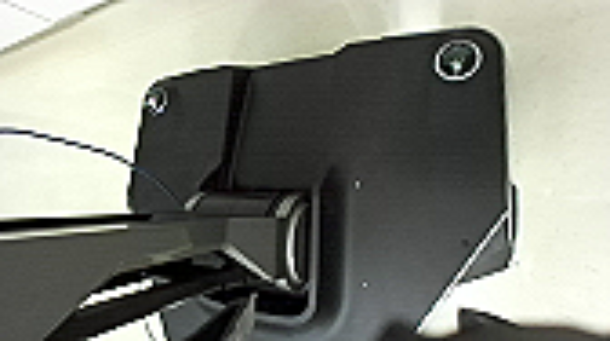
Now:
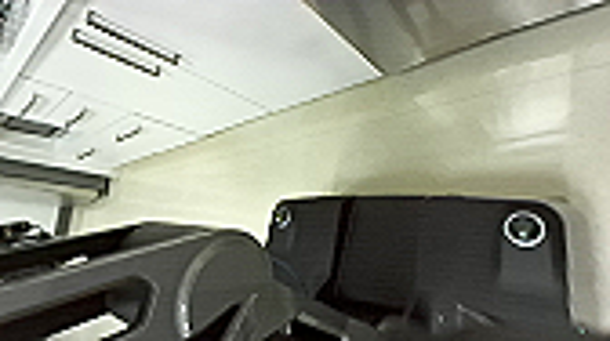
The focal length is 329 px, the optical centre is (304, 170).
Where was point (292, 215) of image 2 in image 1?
[169, 98]
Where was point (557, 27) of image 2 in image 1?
out of view
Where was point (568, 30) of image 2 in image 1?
out of view
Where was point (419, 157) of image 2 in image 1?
[329, 30]
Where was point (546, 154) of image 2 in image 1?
[466, 13]
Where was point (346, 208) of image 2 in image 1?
[240, 76]
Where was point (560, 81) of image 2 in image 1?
out of view
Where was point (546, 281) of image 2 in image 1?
[480, 118]
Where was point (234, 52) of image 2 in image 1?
out of view
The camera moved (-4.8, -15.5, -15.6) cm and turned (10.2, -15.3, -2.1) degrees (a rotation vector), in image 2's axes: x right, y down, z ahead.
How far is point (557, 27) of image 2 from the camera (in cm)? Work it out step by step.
In image 1: out of view, so can't triangulate
Depth ≈ 79.3 cm
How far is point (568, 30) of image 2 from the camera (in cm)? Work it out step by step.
In image 1: out of view, so can't triangulate
Depth ≈ 77.9 cm
